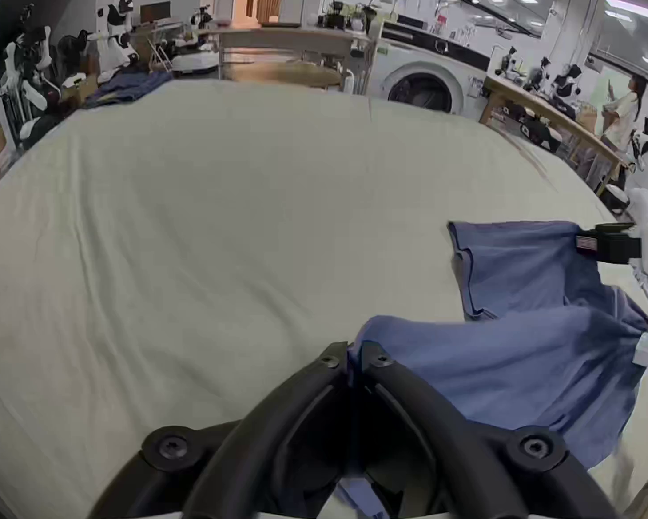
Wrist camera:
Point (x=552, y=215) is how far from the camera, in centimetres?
approximately 40.2 centimetres
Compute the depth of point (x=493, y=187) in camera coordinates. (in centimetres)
approximately 42.2 centimetres
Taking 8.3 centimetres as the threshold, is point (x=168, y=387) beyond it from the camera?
yes
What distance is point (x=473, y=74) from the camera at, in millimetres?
approximately 859 millimetres
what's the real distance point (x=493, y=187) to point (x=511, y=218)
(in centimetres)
approximately 9.5 centimetres
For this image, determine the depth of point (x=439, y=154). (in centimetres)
approximately 47.4 centimetres
